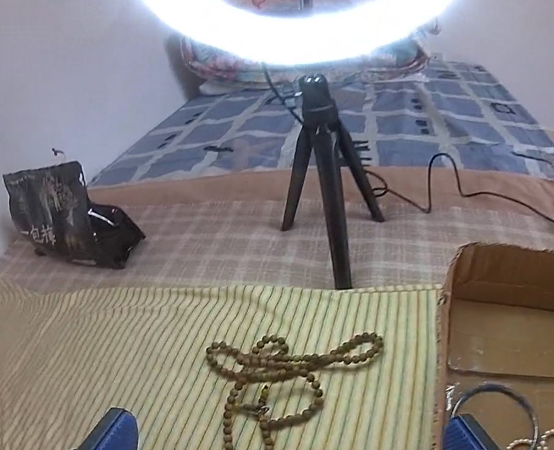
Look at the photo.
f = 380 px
At what distance from the camera does point [111, 340] appear? No need to be exact.
Answer:
14 inches, roughly.
camera to point [287, 7] distance pls
No need to be exact.
Answer:
37 inches from the camera.
the depth at point [121, 141]? No need to be exact.
Answer:
36 inches from the camera.
Which is the more distant of point [156, 276] and point [171, 116]?
Answer:
The more distant is point [171, 116].
Quick one: depth of point [398, 217]? No need to be exact.
Answer:
Close to 17 inches.
